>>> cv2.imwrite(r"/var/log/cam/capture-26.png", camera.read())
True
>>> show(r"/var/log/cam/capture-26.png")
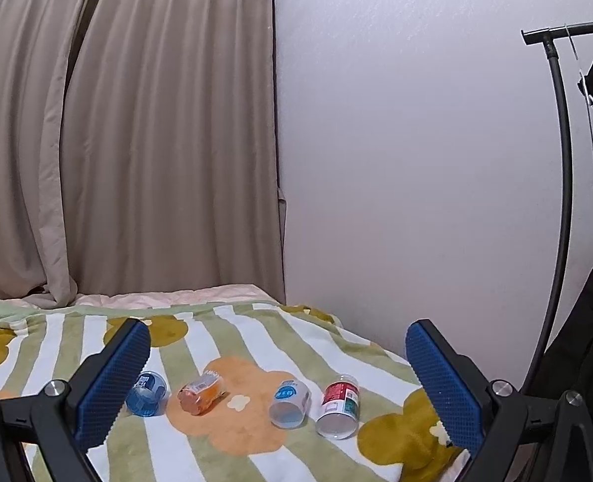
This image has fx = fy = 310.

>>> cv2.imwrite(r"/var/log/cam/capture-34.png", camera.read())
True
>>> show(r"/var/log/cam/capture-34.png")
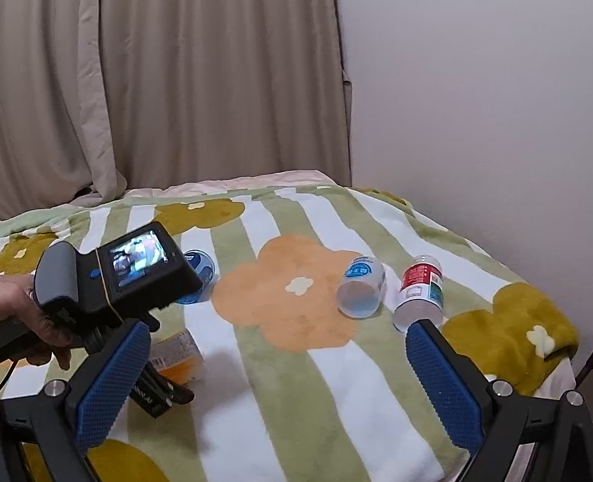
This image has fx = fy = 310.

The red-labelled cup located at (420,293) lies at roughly 36.9 centimeters from the camera.
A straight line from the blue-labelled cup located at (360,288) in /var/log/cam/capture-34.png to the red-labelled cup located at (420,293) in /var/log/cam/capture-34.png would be 8.0 centimeters long.
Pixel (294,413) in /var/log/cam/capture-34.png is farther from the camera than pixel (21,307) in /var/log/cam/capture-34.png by 13.5 centimeters.
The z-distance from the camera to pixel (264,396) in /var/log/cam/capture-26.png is 54.6 centimeters.
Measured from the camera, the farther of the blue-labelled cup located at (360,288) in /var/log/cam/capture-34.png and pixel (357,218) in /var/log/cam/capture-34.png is pixel (357,218) in /var/log/cam/capture-34.png.
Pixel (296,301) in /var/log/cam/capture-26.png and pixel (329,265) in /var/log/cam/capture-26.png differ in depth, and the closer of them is pixel (329,265) in /var/log/cam/capture-26.png.
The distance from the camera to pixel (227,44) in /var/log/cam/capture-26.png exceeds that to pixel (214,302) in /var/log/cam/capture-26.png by 20.2 centimeters.
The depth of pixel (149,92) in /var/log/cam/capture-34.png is 106.9 centimeters.
